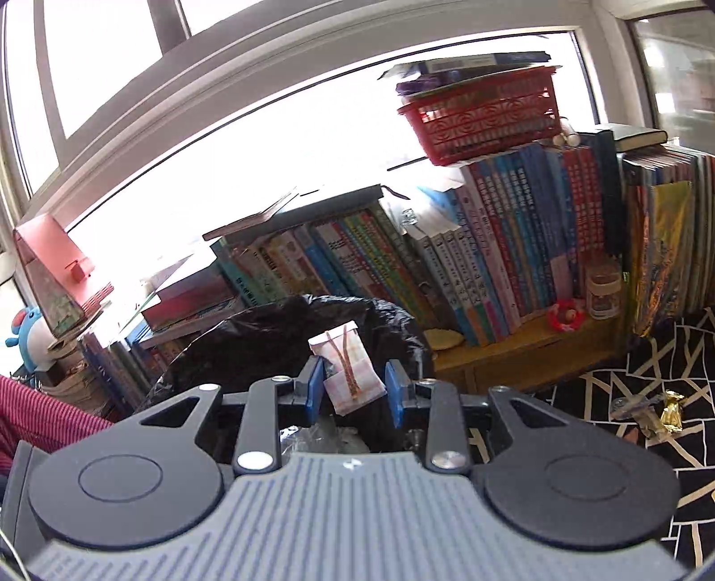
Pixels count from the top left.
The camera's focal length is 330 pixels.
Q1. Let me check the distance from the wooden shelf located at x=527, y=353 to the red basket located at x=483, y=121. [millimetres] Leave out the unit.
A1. 304

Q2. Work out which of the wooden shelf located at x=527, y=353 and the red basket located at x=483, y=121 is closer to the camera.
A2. red basket

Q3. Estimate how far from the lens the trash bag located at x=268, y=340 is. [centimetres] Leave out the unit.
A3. 33.7

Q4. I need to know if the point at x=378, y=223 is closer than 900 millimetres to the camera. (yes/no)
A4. Yes.

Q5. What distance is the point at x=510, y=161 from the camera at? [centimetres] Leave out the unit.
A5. 33.7

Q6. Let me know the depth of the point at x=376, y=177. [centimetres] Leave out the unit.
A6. 41.9

